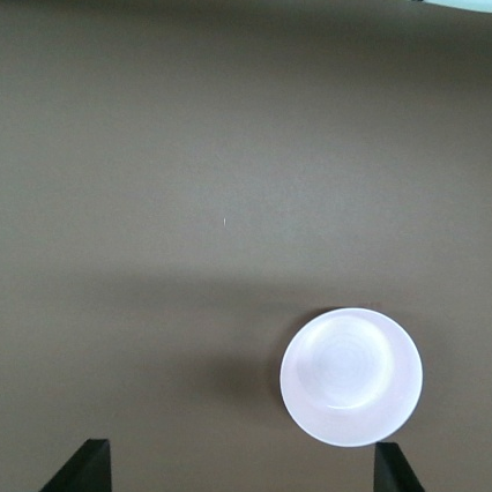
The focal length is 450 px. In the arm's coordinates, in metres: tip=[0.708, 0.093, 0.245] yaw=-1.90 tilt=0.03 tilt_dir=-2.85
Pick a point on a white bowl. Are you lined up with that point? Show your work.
White bowl: pixel (352, 371)
Going straight down, the gripper lands at: (257, 319)
Gap right in the picture ~ 0.087 m
Gap up in the picture ~ -0.051 m
Picture right, in the arm's axes = (cos(yaw), sin(yaw)) = (cos(-1.90), sin(-1.90)) = (-0.323, -0.946)
Picture up, in the arm's axes = (-sin(yaw), cos(yaw)) = (0.946, -0.323)
Move = gap right * picture right + gap up * picture up = 0.087 * (-0.323, -0.946) + (-0.051) * (0.946, -0.323) = (-0.076, -0.066) m
Target = tip + move = (0.708, 0.093) + (-0.076, -0.066) = (0.632, 0.027) m
Length of the move = sqrt((-0.076)**2 + (-0.066)**2) = 0.101 m
Lined up (within 0.02 m)? 0.101 >= 0.02, so no
